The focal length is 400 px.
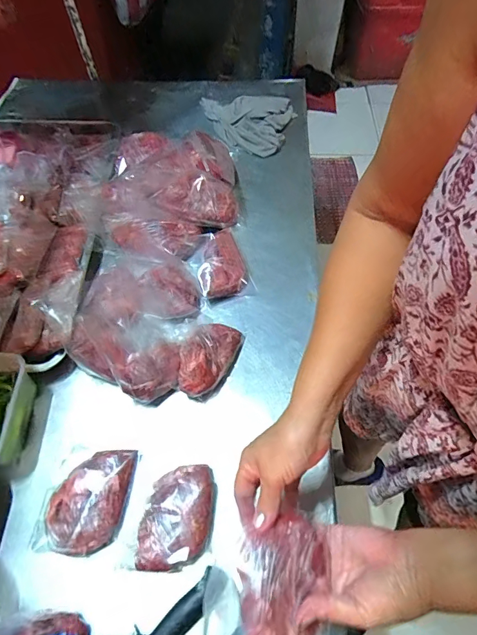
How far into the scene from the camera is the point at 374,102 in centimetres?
185.0

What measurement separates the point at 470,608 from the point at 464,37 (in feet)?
1.354

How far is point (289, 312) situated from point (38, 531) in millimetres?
480

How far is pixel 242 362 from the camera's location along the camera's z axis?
0.643m

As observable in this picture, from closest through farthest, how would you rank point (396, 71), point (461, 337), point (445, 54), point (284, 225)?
point (445, 54) < point (461, 337) < point (284, 225) < point (396, 71)

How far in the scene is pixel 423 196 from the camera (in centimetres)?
31.3

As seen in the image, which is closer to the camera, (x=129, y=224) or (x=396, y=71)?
(x=129, y=224)

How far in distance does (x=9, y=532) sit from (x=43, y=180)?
1.931 feet

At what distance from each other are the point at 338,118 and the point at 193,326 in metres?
1.623

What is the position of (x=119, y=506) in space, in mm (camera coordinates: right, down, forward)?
(-155, 246, 528)

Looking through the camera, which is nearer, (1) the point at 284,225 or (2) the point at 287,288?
(2) the point at 287,288

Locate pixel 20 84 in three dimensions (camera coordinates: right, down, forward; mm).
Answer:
(-551, -590, 985)

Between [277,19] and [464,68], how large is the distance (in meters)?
1.481

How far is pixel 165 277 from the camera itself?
660 mm

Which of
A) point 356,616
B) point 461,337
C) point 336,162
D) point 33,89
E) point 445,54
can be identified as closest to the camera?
point 445,54

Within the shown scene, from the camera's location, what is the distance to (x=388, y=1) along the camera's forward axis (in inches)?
70.97

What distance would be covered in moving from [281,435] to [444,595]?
0.182 meters

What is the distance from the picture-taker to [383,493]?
1.627 ft

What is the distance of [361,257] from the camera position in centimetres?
37.9

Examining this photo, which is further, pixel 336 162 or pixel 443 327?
pixel 336 162

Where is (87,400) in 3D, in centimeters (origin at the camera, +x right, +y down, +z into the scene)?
(-28.9, 15.7, 76.4)

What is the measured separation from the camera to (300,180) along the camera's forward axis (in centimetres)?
83.0

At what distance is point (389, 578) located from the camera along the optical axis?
0.366 meters
